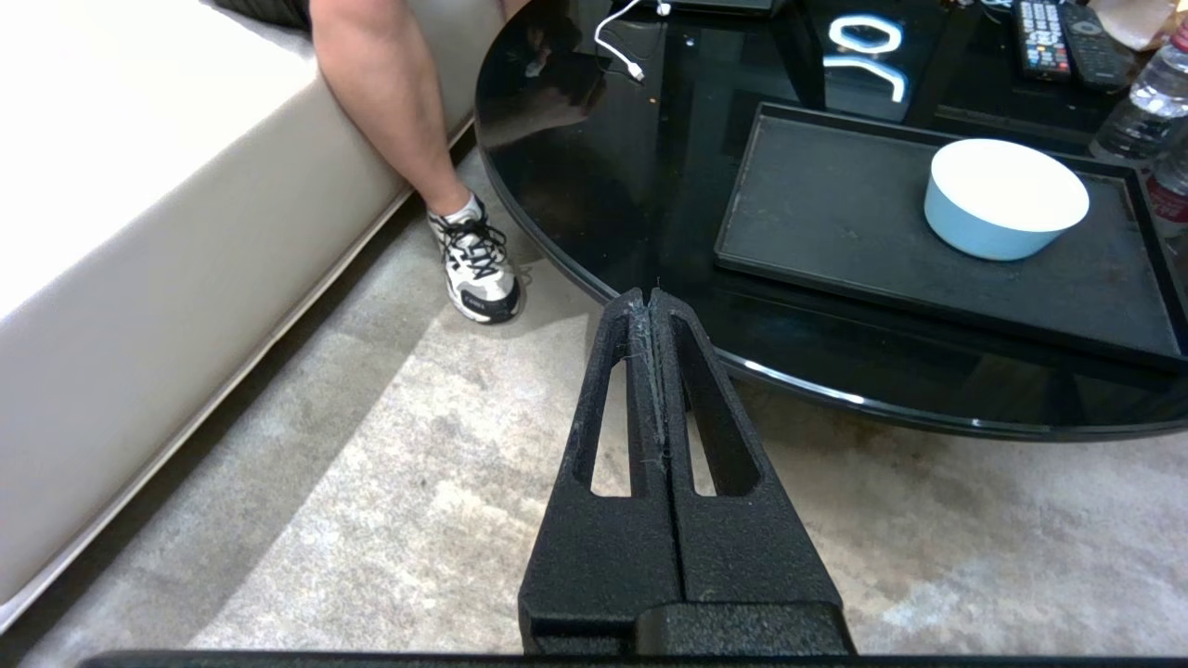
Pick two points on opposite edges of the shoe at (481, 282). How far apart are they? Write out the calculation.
Actual span ≈ 19.1 cm
Endpoints: (460, 212), (494, 323)
Span in pixels = √((494 - 460)² + (323 - 212)²) = 116 px
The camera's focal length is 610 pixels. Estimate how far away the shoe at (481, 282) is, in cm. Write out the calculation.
Distance from the camera = focal length × actual span / span in pixels = 610 × 19.1 / 116 = 100.4 cm
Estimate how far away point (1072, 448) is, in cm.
88.1
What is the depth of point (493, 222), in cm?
121.5
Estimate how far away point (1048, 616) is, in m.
0.738
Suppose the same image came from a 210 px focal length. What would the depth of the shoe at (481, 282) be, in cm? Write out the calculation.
Distance from the camera = focal length × actual span / span in pixels = 210 × 19.1 / 116 = 34.6 cm
